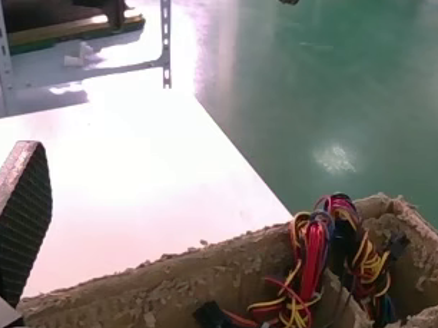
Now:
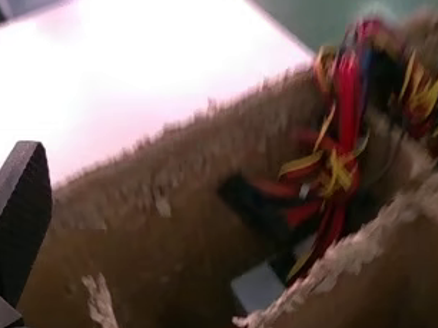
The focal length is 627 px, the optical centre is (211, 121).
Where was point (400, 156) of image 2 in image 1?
[346, 311]
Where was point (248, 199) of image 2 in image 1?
[218, 324]
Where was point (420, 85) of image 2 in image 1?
[370, 254]
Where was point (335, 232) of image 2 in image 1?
out of view
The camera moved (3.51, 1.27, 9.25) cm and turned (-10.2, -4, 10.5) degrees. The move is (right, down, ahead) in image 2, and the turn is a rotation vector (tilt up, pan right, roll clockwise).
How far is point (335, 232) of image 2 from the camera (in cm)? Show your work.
Same point in image 1: out of view, so can't triangulate
Depth by eye: about 39.8 cm
